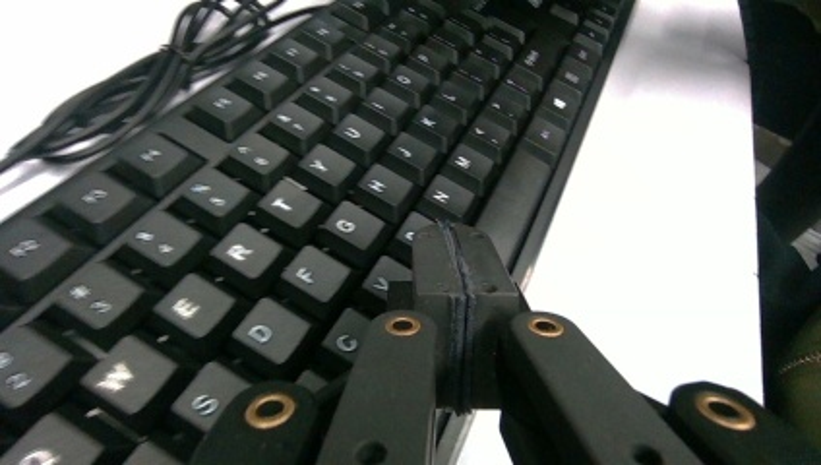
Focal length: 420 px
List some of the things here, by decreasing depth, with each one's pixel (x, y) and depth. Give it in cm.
- black coiled cable: [208, 37], 17.1 cm
- black keyboard: [256, 227], 12.0 cm

